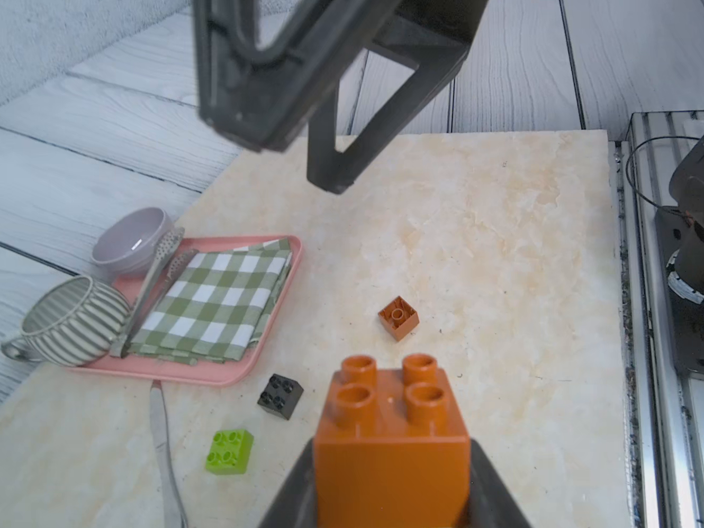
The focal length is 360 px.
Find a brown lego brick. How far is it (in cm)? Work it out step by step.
Location: (393, 435)
Edges: (313, 445), (469, 439)
Apparent size = sqrt((469 - 313)^2 + (445 - 439)^2) = 156 px
Real size ≈ 2.9 cm
Distance = focal length * real size / apparent size = 360 * 2.9 / 156 = 6.7 cm
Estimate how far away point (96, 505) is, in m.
0.327
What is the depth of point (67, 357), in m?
0.418
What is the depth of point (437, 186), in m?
0.527
